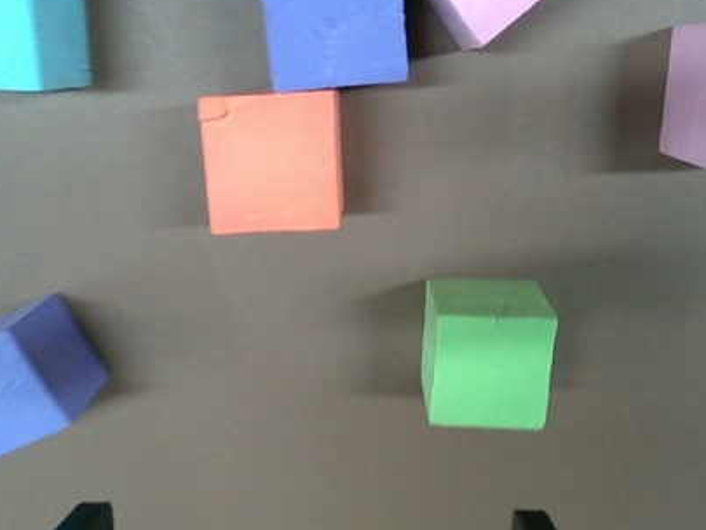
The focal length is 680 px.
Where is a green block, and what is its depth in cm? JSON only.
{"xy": [487, 328], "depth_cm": 32.7}
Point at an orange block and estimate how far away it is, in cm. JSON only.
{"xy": [271, 145], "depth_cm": 30.1}
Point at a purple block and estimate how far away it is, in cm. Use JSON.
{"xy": [20, 377], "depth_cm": 34.0}
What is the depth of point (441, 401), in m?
0.339
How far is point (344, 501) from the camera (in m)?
0.429
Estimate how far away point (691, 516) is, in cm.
43.0
